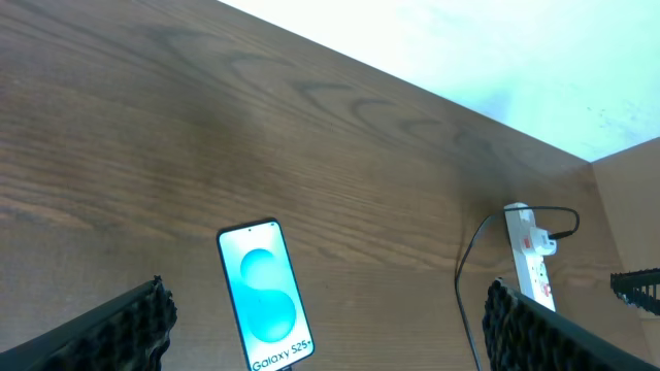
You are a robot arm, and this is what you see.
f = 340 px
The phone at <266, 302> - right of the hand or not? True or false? false
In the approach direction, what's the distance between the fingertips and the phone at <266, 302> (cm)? 20.2 centimetres
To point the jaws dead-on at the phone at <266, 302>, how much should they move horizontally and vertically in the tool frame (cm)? 7.2 centimetres left, 20.4 centimetres down
